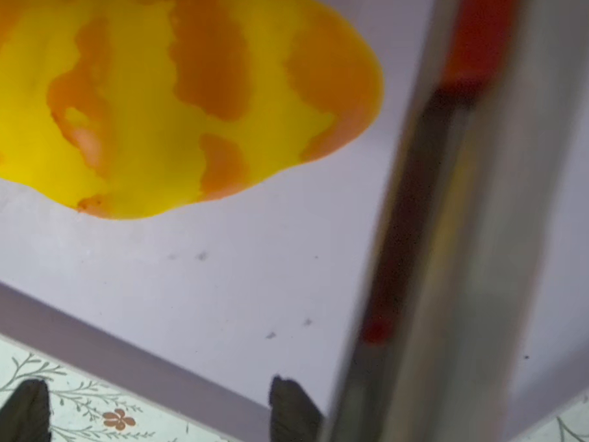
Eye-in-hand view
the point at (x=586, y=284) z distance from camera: 0.202 m
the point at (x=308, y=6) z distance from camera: 0.098 m
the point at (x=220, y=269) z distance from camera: 0.161 m
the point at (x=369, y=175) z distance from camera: 0.154 m
